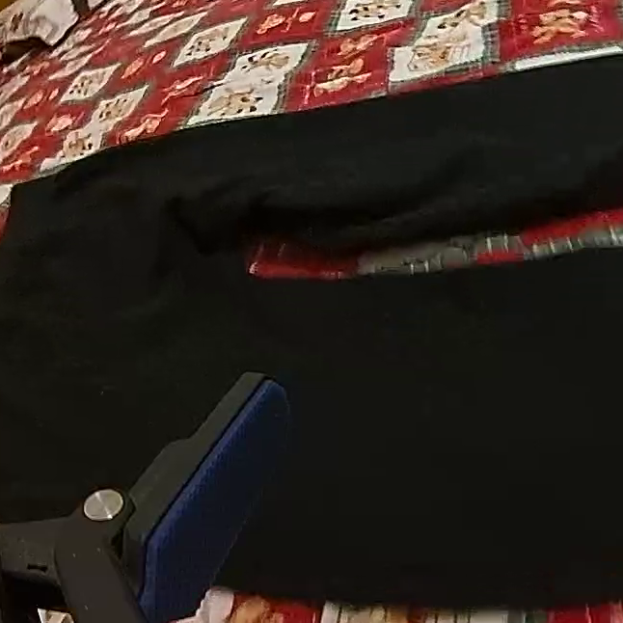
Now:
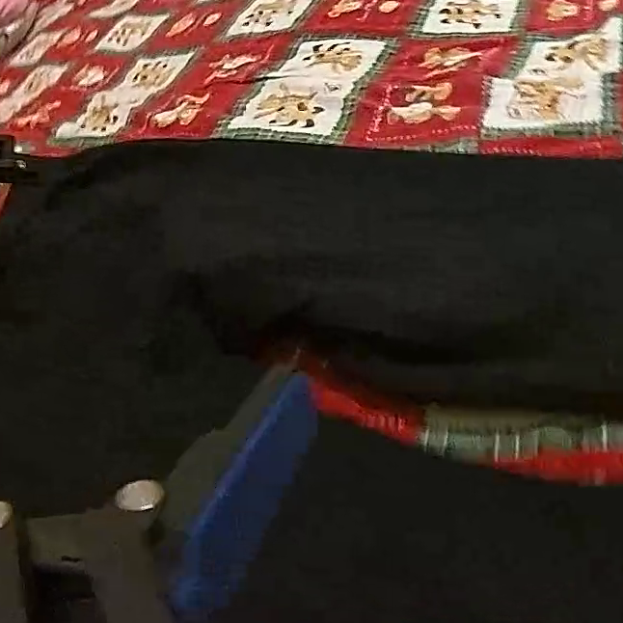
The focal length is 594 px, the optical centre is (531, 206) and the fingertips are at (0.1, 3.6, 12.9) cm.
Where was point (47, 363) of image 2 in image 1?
[61, 307]
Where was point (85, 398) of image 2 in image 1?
[96, 322]
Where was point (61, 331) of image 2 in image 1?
[70, 281]
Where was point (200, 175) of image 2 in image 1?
[167, 156]
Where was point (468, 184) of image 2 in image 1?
[382, 112]
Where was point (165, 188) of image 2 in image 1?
[139, 172]
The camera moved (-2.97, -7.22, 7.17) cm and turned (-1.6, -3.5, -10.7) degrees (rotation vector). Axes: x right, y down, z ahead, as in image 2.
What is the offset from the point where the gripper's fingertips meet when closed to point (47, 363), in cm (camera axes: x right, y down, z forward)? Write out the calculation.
Same point in image 1: (61, 307)
Lens distortion: too large to triangulate
Estimated depth ≈ 18.9 cm
Right of the camera ≈ -21.3 cm
Down from the camera ≈ 6.9 cm
From the fingertips = (right, down, depth) - fingertips = (-21.3, 6.9, 18.9) - (0.1, 3.6, 12.9) = (-21.4, 3.3, 6.0) cm
Between the fingers? no
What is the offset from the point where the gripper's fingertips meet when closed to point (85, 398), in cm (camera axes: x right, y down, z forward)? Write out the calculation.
Same point in image 1: (96, 322)
Lens distortion: too large to triangulate
Estimated depth ≈ 18.1 cm
Right of the camera ≈ -18.1 cm
Down from the camera ≈ 7.8 cm
From the fingertips = (right, down, depth) - fingertips = (-18.1, 7.8, 18.1) - (0.1, 3.6, 12.9) = (-18.2, 4.2, 5.2) cm
Between the fingers? no
